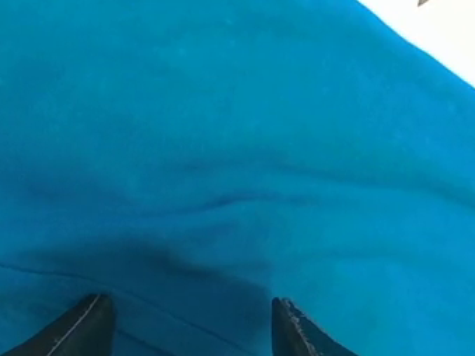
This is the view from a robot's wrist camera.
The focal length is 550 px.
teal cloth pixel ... column 184, row 132
